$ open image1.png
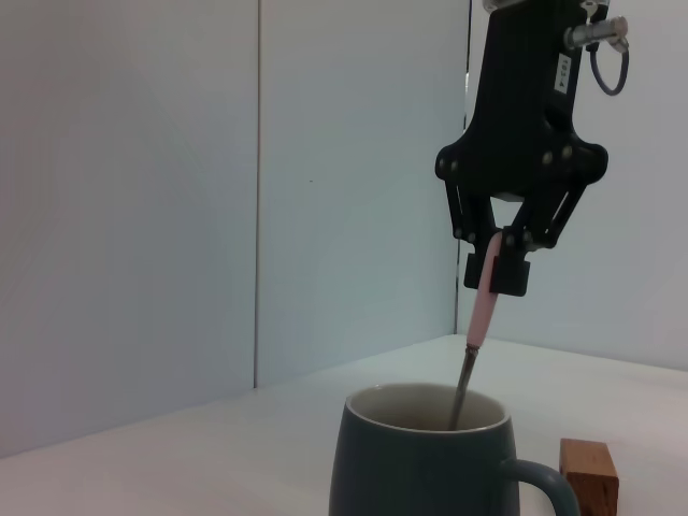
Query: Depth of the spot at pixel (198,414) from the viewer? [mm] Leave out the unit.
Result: 585
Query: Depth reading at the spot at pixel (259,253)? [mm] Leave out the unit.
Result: 648
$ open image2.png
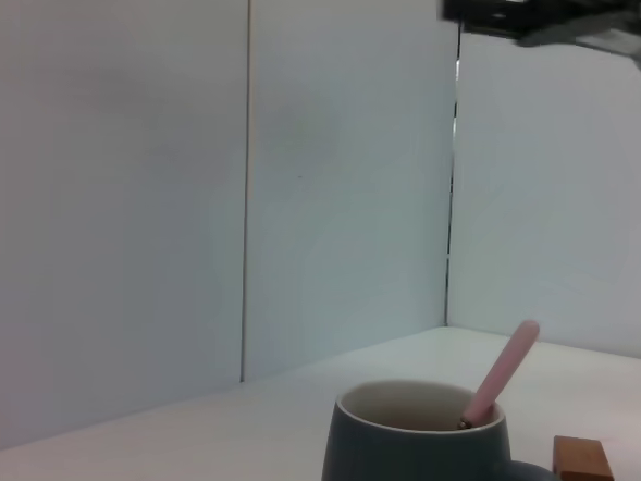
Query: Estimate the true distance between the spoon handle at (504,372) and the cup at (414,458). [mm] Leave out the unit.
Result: 66
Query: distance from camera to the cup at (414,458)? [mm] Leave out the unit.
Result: 276
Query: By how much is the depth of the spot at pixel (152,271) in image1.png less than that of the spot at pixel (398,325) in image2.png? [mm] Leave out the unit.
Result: 336
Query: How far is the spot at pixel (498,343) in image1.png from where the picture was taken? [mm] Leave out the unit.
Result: 934
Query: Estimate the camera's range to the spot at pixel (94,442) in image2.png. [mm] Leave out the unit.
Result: 501
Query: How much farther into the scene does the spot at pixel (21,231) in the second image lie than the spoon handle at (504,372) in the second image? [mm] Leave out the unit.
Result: 159
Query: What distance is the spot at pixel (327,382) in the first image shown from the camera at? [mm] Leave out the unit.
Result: 700
